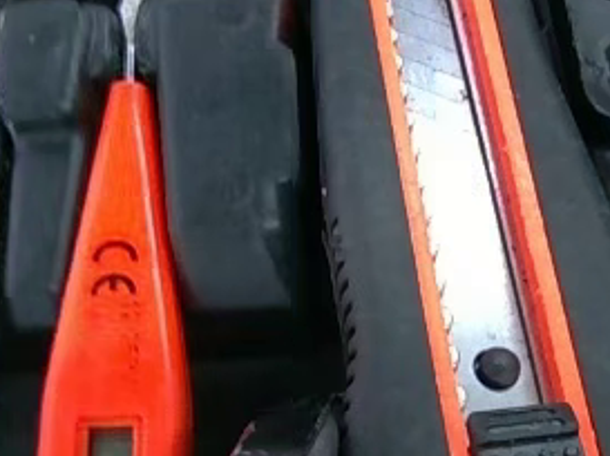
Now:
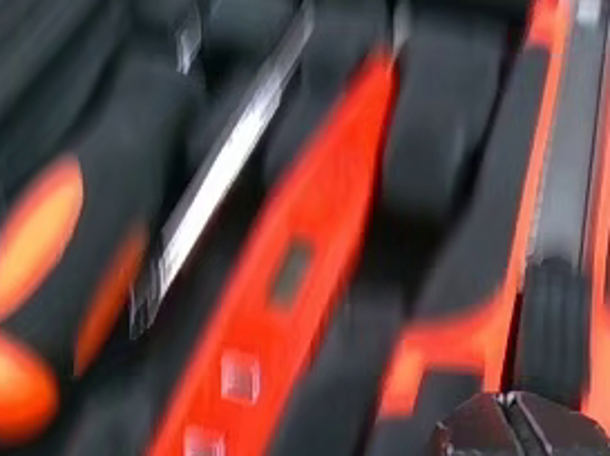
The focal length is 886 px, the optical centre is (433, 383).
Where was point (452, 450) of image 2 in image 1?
on the gripper
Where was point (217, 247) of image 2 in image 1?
out of view
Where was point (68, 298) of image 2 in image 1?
out of view
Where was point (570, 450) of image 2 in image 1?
on the gripper
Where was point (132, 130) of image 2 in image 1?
out of view
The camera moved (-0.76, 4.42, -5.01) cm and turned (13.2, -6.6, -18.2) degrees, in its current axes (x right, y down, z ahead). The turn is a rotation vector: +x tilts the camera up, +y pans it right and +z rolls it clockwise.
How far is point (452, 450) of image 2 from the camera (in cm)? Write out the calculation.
Match in image 1: it moves with the camera, so can't triangulate
Depth ≈ 7.6 cm
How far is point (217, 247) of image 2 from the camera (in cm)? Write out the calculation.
Match in image 1: out of view, so can't triangulate
Depth ≈ 16.1 cm
